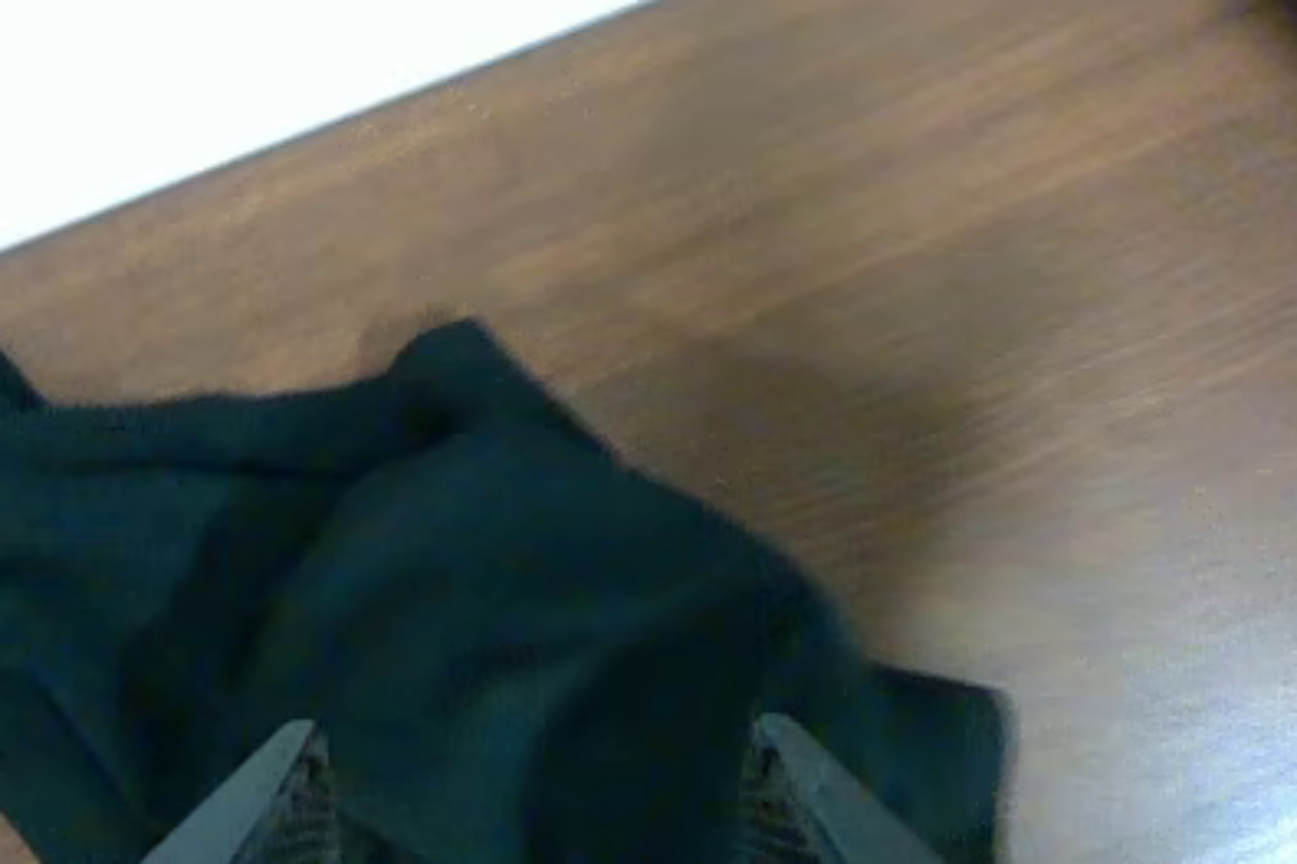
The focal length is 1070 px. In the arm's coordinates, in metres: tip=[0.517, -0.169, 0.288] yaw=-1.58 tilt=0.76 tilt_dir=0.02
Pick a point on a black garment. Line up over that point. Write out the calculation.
Black garment: at (366, 556)
Where the gripper would land: (560, 742)
Offset right in the picture ≈ -0.063 m
Offset up in the picture ≈ 0.056 m
Picture right, in the arm's axes = (cos(yaw), sin(yaw)) = (cos(-1.58), sin(-1.58)) = (-0.009, -1.000)
Picture up, in the arm's axes = (-sin(yaw), cos(yaw)) = (1.000, -0.009)
Move = offset right * picture right + offset up * picture up = -0.063 * (-0.009, -1.000) + 0.056 * (1.000, -0.009) = (0.057, 0.062) m
New position = tip + move = (0.517, -0.169) + (0.057, 0.062) = (0.574, -0.107) m
Distance to move = sqrt(0.057^2 + 0.062^2) = 0.084 m
Lined up before the move (within 0.02 m)? 0.084 >= 0.02, so no
